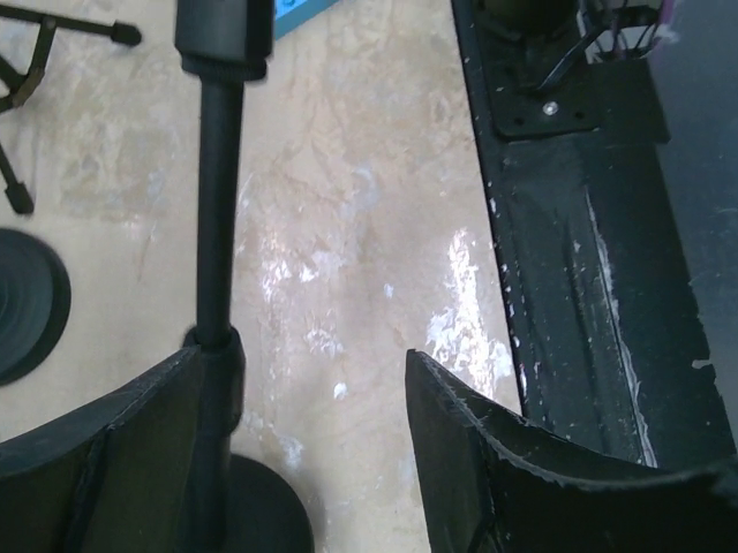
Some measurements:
Question: Give me the range from the camera to the pole at (219, 230). Reply in plain English.
Answer: Estimated at 13.6 centimeters.

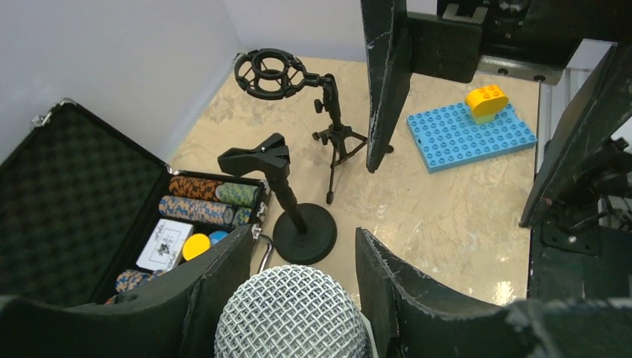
Question: Give me the range from the camera to the shock-mount tripod at (272, 73). Reply in plain English.
Answer: Estimated at 44.5 centimeters.

